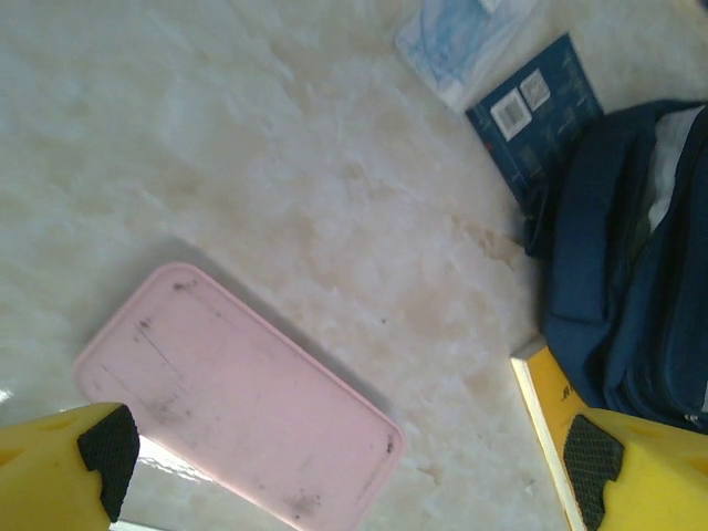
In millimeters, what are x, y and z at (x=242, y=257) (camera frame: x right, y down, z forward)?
(-67, -8, 282)

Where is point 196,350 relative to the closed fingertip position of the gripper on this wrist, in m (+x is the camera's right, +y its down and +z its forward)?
(-0.089, 0.013, 0.160)

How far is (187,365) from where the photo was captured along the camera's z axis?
0.252 m

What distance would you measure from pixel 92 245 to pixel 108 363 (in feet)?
0.224

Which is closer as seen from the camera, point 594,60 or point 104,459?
point 104,459

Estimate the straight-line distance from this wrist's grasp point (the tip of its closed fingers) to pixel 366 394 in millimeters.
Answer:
233

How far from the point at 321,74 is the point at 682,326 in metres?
0.332

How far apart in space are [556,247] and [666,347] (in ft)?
0.371

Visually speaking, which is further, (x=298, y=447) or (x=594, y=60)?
(x=594, y=60)

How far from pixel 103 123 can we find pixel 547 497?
0.457 m

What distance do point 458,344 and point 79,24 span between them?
33.1cm

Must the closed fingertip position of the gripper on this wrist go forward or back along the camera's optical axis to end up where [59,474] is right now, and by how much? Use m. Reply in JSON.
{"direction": "back", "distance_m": 0.023}

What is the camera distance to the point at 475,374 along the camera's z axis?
1.172ft

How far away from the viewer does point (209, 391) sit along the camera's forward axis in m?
0.257

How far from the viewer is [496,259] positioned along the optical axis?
1.198 feet

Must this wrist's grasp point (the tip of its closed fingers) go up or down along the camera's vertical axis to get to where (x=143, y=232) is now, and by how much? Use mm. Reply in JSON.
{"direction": "up", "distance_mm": 56}

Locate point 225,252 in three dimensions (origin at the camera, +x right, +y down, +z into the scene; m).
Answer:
(-0.077, -0.010, 0.277)

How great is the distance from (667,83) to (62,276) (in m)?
0.581

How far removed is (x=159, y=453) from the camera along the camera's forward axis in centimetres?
25.7

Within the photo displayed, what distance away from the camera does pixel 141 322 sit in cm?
24.2

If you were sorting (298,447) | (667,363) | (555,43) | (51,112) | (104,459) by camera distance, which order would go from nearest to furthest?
(104,459) < (51,112) < (298,447) < (667,363) < (555,43)

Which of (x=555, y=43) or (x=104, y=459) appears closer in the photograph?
(x=104, y=459)

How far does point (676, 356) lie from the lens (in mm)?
332

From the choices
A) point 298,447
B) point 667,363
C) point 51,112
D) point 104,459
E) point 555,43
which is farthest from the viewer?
point 555,43

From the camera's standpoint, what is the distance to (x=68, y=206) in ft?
0.796

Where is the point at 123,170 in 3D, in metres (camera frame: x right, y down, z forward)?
(-0.131, -0.058, 0.254)

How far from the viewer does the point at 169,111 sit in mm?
264
